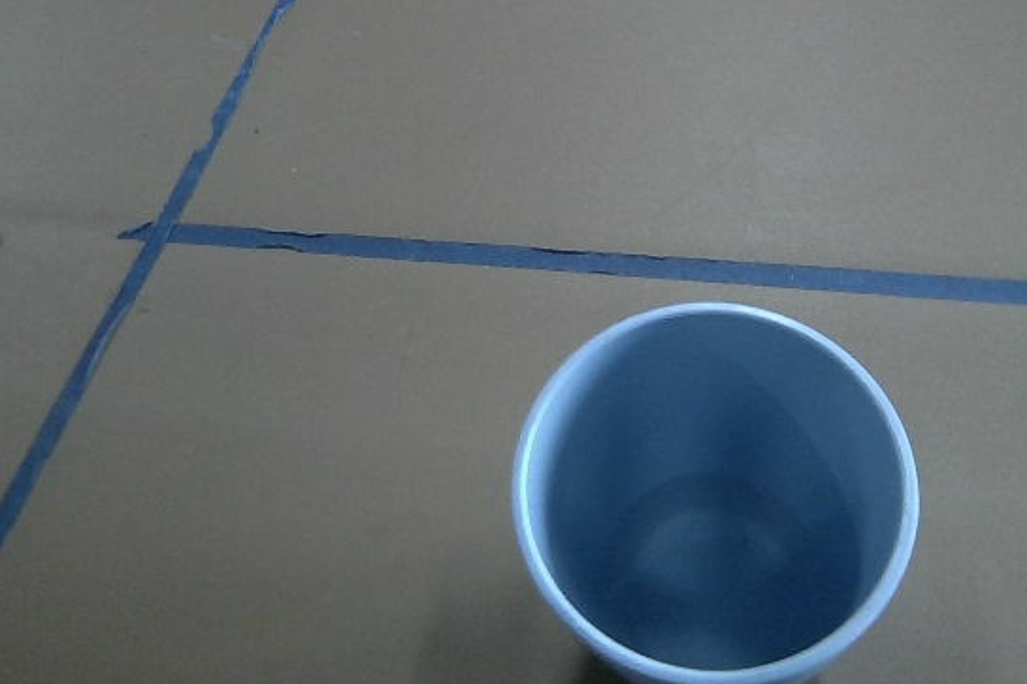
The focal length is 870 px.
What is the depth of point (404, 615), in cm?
26.6
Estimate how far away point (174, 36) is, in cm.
43.9
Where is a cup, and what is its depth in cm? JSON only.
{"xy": [713, 487], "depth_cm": 25.6}
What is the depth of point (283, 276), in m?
0.345
